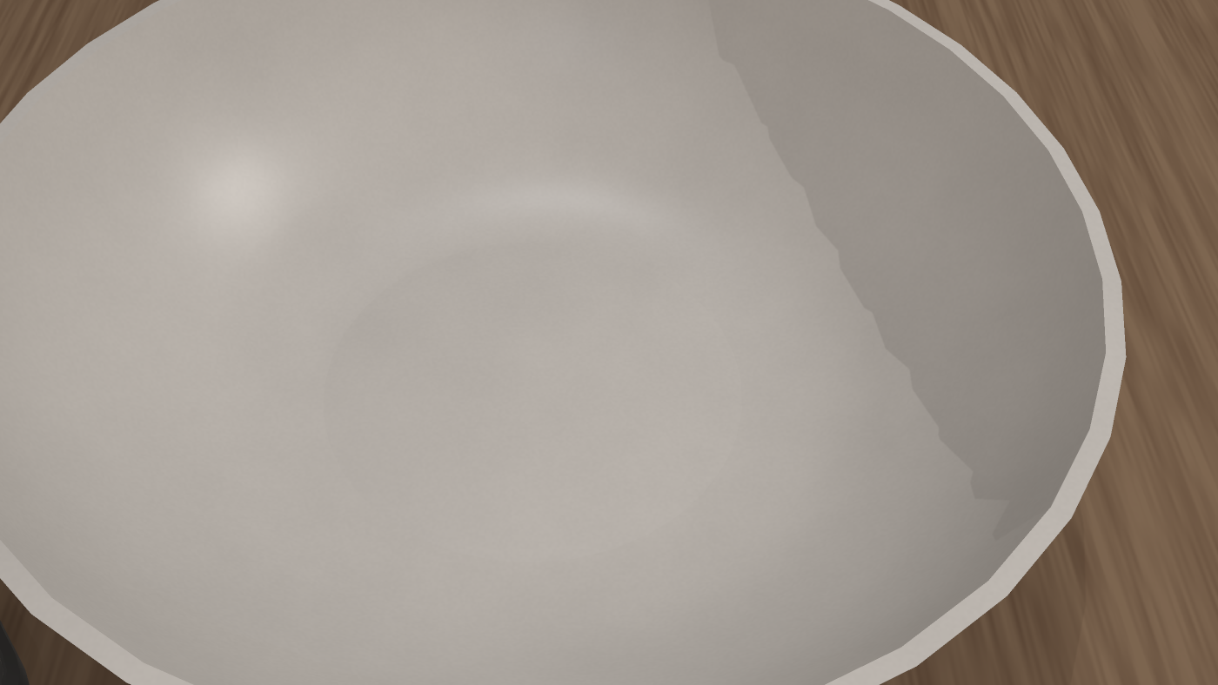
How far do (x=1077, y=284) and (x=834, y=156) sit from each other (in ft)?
0.223

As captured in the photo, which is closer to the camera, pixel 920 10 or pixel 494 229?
pixel 494 229

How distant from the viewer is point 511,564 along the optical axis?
21.7 centimetres

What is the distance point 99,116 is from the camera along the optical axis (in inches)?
9.44

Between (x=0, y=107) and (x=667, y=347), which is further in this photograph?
(x=0, y=107)

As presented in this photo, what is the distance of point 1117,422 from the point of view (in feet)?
0.811

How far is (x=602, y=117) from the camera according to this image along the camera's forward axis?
282mm

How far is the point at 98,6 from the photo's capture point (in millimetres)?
332

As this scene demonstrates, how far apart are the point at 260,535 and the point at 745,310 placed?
104 millimetres

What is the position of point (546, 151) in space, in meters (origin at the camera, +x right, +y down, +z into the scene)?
(-0.014, -0.042, 0.281)

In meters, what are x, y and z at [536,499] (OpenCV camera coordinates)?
(-0.013, 0.028, 0.226)

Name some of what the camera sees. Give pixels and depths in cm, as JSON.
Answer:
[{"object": "bowl", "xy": [538, 342], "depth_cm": 25.1}]

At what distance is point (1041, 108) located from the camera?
314mm

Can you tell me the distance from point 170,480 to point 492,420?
5.8cm

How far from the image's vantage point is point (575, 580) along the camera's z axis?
215mm

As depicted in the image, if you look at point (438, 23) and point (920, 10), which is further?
point (920, 10)

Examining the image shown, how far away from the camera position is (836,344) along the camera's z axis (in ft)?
0.810

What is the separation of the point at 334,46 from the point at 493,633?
0.135 metres
